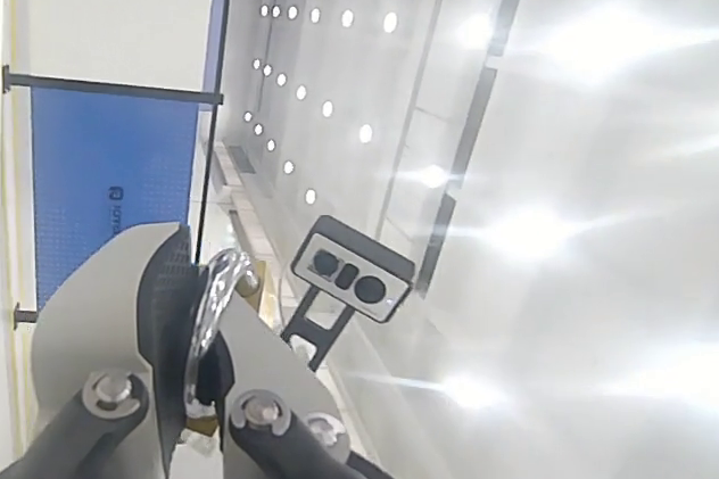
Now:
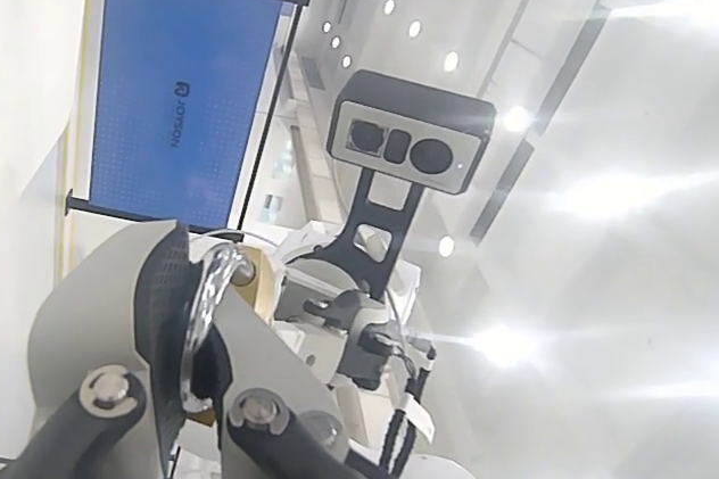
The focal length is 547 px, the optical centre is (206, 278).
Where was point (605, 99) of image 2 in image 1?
[509, 148]
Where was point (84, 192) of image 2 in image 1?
[31, 304]
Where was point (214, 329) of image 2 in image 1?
moved
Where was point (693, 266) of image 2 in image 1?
[623, 286]
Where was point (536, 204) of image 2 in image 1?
[468, 251]
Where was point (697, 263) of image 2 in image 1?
[626, 282]
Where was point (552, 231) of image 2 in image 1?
[488, 274]
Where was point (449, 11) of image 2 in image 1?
[356, 90]
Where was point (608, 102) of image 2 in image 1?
[512, 150]
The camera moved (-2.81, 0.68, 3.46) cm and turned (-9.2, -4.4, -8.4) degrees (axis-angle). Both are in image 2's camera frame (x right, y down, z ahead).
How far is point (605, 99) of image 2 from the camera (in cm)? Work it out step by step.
In image 1: (509, 148)
Lens distortion: too large to triangulate
Depth: about 531.3 cm
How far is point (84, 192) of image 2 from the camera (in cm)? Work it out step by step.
In image 1: (31, 304)
Lens distortion: small
Without the rotation = (31, 304) rotated by (9.2, 4.4, 8.4) degrees = (79, 194)
Shift in x = 79 - 84 = -5 px, too small to triangulate
Depth: about 335.1 cm
